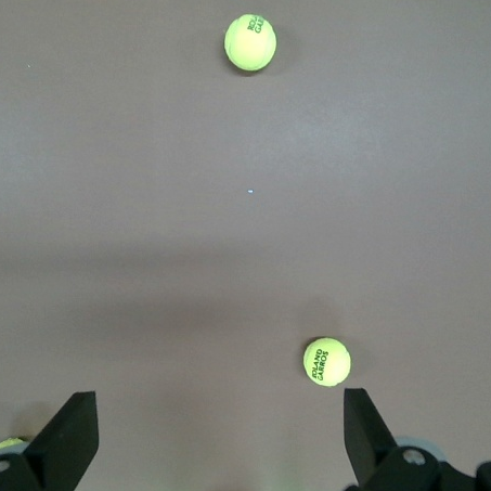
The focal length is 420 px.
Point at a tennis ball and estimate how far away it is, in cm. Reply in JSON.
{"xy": [249, 38], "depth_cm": 53.4}
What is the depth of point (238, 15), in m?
0.586
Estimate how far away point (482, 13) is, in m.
0.579
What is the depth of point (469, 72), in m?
0.591
